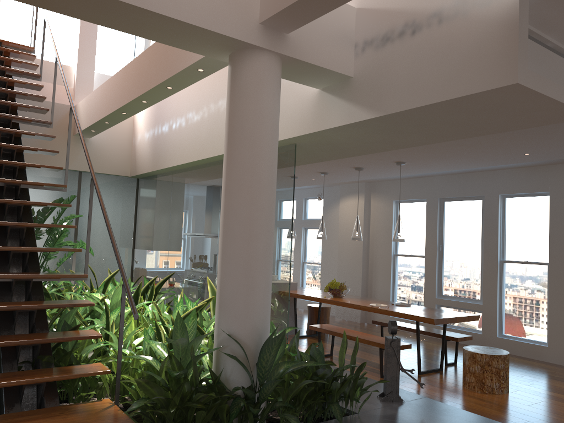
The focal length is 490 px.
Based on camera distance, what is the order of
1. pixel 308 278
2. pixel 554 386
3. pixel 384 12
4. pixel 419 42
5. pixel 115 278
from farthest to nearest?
pixel 308 278
pixel 115 278
pixel 554 386
pixel 384 12
pixel 419 42

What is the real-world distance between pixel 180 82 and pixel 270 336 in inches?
88.6

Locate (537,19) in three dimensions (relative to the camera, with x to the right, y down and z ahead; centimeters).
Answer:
(136, -103, 260)

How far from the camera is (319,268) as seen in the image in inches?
421

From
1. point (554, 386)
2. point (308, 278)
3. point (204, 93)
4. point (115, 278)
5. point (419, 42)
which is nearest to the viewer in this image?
point (419, 42)

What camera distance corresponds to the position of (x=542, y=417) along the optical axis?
4.37 m

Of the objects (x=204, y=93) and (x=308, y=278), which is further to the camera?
(x=308, y=278)

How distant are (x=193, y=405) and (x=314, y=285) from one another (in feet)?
27.7

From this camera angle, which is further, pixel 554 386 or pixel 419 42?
pixel 554 386

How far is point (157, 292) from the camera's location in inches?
205

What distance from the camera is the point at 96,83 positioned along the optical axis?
664 cm

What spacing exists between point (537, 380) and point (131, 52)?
758cm

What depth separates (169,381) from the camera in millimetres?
2710

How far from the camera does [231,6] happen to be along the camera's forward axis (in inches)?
106

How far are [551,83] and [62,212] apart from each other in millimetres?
4555

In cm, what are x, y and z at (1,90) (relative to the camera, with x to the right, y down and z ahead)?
(-274, -119, 477)

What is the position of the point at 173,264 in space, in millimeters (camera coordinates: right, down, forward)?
(-1265, 612, 5681)

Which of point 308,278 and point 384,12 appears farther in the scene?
point 308,278

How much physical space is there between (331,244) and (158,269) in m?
5.01

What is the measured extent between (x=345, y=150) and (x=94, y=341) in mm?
2500

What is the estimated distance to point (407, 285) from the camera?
8.74m

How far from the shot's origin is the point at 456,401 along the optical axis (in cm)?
472

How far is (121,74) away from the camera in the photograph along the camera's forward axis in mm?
4805
